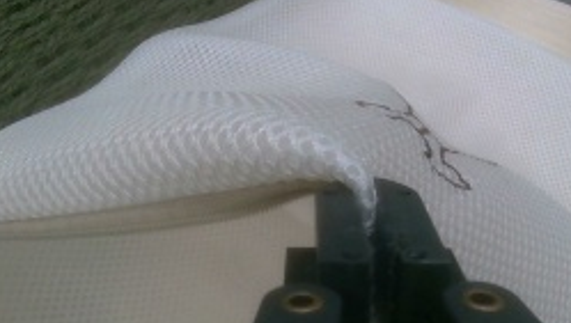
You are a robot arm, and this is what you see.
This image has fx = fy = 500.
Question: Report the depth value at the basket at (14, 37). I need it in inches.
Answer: ~9.6 inches

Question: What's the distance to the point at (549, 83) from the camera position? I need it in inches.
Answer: ~13.6 inches

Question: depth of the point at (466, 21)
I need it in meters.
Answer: ~0.381 meters

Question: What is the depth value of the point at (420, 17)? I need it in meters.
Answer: ~0.382 meters

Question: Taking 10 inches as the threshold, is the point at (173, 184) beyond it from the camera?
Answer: No

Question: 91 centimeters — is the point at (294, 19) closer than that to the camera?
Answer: Yes

